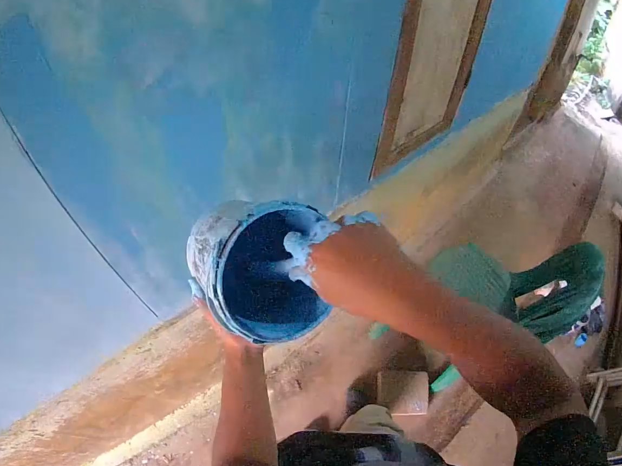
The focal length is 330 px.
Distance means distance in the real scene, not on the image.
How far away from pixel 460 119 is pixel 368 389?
118.4 cm

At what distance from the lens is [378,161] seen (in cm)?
89.2

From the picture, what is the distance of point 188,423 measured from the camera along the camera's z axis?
47.62 inches

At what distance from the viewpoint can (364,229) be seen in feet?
0.957

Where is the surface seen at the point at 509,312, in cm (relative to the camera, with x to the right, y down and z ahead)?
(68.7, 26.8, 98.0)

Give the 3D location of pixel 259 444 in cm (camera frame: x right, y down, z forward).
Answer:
(-7.1, 29.8, 39.7)

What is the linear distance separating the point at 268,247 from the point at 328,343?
124.8cm

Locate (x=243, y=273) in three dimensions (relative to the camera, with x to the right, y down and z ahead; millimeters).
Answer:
(-75, 45, 363)

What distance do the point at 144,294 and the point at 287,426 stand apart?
0.952 meters

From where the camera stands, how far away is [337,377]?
1.385m

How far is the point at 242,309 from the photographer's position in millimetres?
371

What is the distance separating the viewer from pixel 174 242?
0.558m

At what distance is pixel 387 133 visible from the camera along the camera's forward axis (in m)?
0.831

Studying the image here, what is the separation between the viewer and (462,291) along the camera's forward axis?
1054 mm

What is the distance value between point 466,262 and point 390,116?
63.1 centimetres

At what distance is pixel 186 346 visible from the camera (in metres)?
0.852
